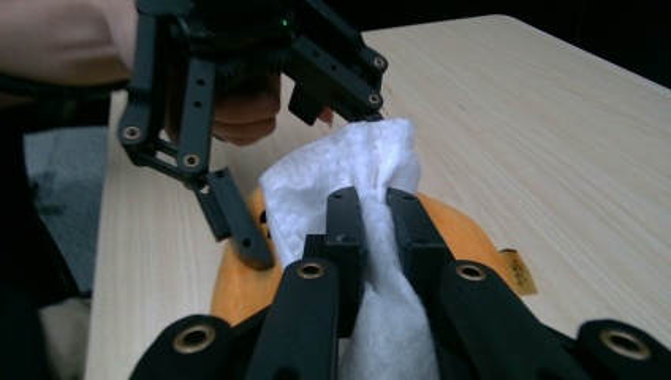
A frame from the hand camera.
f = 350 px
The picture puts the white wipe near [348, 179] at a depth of 115mm.
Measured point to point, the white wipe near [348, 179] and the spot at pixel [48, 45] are 222mm apart.
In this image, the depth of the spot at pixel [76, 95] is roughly 244mm.
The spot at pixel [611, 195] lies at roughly 274mm from the camera.
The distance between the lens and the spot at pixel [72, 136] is 1399mm.
